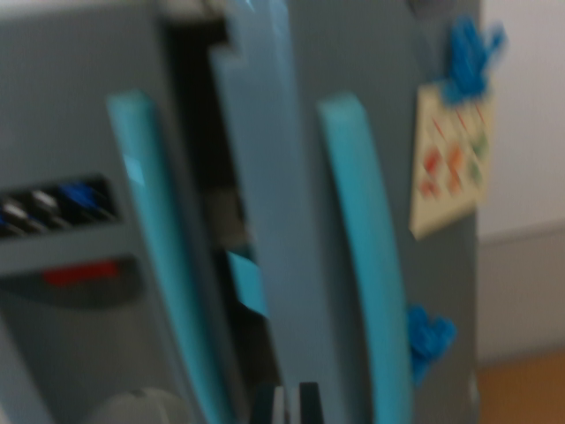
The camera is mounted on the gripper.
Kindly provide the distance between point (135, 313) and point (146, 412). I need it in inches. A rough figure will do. Best guess: 4 in.
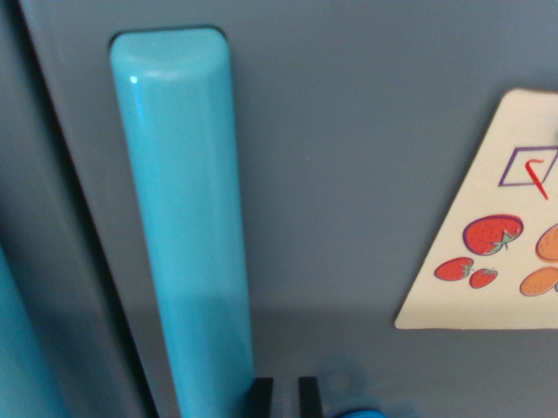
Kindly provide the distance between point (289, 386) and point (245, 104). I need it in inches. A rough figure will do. Best guess: 4 in.
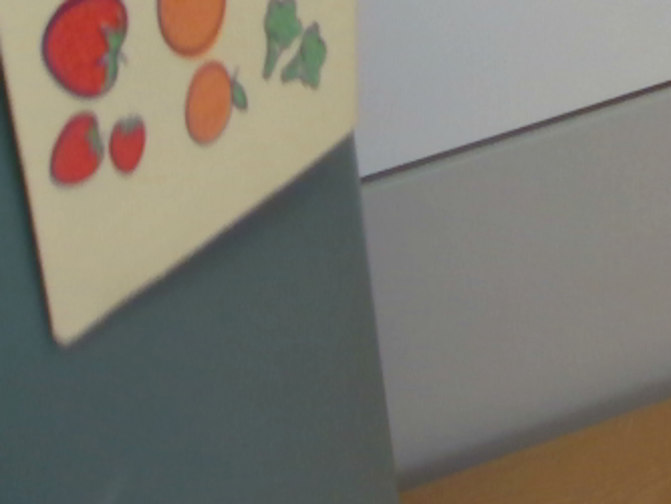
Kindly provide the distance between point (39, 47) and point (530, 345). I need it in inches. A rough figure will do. Best guess: 17 in.
